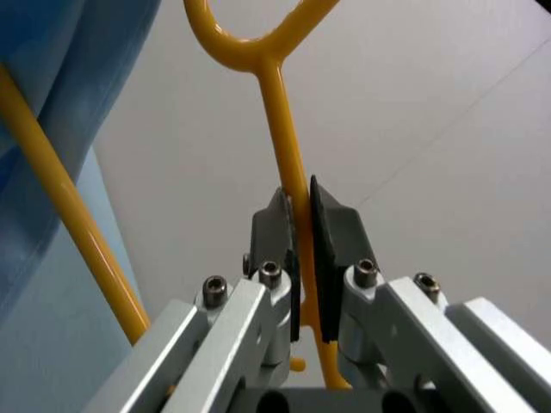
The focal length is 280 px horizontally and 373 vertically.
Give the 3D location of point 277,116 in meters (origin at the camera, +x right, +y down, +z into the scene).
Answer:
(0.002, -0.031, 0.124)

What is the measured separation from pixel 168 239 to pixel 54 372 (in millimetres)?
293

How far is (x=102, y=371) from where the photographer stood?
1.714ft

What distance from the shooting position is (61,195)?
0.125m

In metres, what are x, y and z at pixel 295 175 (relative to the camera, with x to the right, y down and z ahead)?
(0.010, -0.011, 0.125)

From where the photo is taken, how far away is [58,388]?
51.1 centimetres

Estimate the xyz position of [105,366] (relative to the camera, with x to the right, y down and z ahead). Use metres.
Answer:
(-0.321, 0.226, 0.527)

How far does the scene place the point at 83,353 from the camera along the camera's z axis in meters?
0.533

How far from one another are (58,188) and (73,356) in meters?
0.544

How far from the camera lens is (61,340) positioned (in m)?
0.540

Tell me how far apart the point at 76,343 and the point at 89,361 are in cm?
4.1

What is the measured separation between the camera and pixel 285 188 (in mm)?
127

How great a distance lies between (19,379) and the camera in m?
0.514

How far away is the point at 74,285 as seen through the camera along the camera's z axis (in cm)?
58.3

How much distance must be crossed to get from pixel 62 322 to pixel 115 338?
0.112 meters

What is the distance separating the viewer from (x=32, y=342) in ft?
1.764
